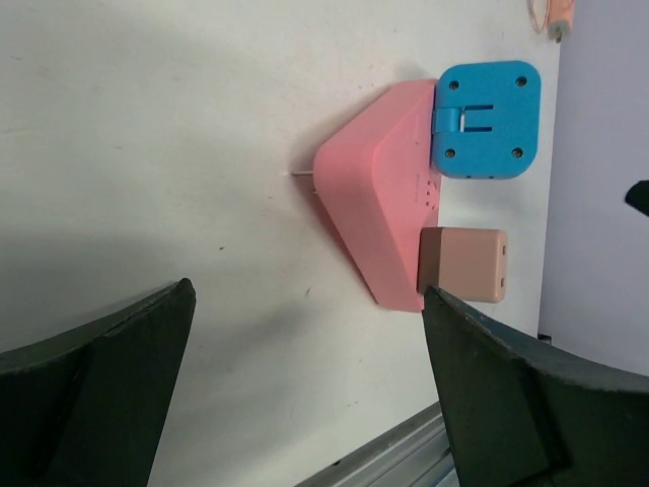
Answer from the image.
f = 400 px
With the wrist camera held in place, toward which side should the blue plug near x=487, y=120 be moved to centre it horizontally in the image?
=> left
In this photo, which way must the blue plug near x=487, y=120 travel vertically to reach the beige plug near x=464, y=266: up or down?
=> down
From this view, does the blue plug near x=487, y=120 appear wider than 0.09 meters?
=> no
